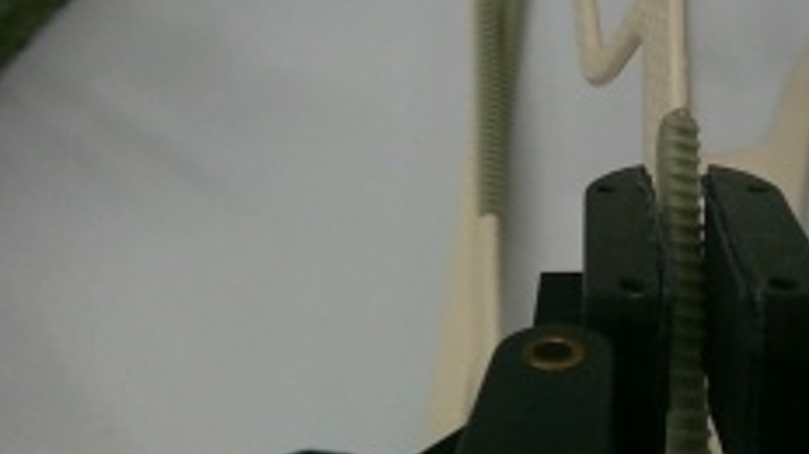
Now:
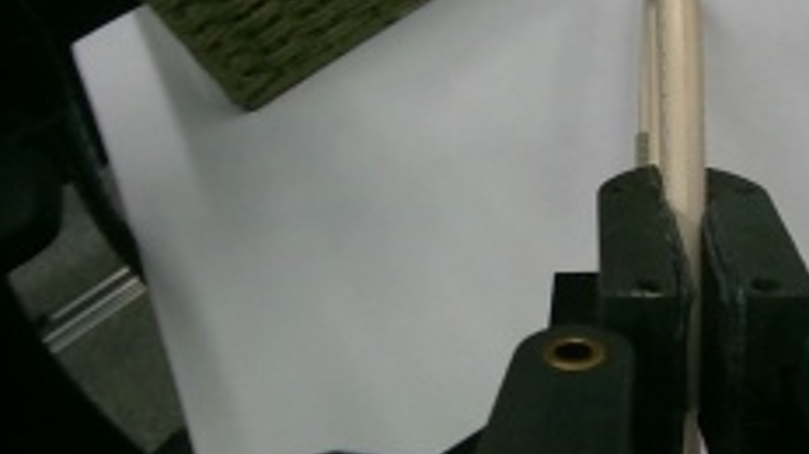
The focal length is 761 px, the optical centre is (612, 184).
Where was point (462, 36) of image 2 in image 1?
[93, 35]
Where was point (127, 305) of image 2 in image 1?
hidden
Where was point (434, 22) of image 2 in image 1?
[66, 30]
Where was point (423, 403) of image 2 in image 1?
[73, 421]
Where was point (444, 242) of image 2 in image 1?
[86, 251]
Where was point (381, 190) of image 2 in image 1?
[24, 221]
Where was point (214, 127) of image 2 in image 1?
out of view
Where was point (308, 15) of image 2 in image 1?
out of view
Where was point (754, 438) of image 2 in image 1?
on the gripper
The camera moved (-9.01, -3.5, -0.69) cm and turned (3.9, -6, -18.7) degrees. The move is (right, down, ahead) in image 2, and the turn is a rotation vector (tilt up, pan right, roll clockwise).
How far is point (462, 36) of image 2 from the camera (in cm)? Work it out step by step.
Match in image 1: (93, 35)
Lens distortion: small
Corrected for the turn = (93, 35) rotated by (-3.9, 6, 18.7) degrees = (268, -40)
Disparity in x = 268 - 462 = -194 px
Pixels from centre = 268 - 612 = -344 px
Depth = (focal length * move right - pixels from centre * move ahead) / disparity = (761 * (-9.01) - (-344) * (-0.69)) / (-194) = (-6856.61 - 237.36) / (-194) = -7093.97 / (-194) = 36.6 cm
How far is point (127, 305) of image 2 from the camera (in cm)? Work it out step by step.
Match in image 1: hidden, so can't triangulate
Estimated depth: about 132.5 cm
